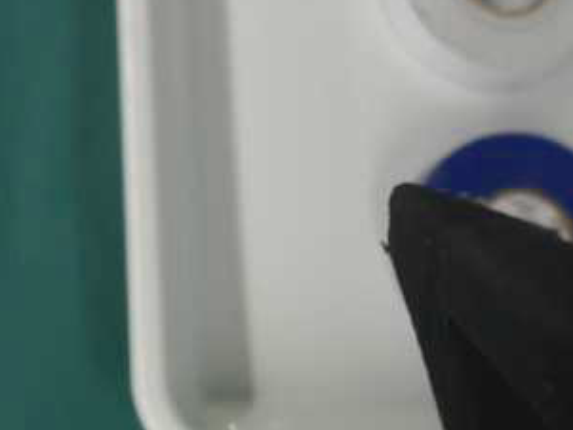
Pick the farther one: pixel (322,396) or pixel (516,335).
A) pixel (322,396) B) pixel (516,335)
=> A
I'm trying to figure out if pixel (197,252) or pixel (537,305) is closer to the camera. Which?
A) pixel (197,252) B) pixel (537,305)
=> B
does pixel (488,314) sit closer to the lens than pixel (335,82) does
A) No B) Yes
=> B
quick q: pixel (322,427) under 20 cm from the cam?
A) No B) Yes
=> A
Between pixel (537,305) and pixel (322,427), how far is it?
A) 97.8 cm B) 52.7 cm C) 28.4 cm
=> C
